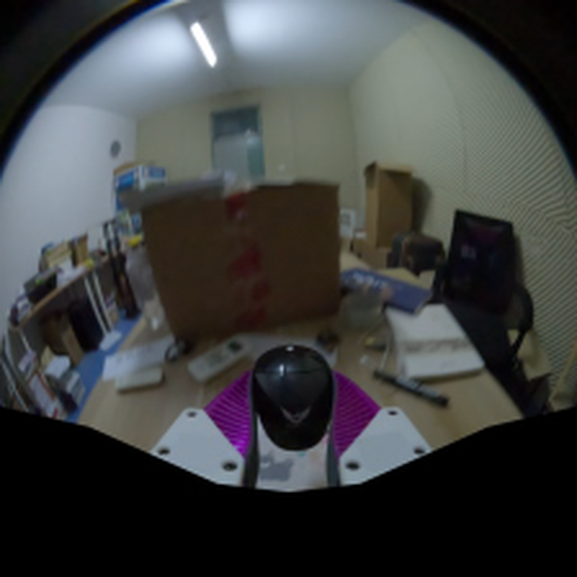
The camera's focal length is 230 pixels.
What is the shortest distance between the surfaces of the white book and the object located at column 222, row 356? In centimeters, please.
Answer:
28
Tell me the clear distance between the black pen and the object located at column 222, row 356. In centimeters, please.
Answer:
24
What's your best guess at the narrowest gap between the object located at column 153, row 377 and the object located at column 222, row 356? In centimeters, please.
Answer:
5
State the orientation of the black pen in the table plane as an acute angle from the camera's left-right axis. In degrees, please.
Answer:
47
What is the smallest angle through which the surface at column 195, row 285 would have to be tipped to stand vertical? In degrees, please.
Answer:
0
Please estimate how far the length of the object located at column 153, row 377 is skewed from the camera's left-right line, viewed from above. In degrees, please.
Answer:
24
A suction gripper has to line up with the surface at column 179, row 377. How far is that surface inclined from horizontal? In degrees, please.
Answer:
0
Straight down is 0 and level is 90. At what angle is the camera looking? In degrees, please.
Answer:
65
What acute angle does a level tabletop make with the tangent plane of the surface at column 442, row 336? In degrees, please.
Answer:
2
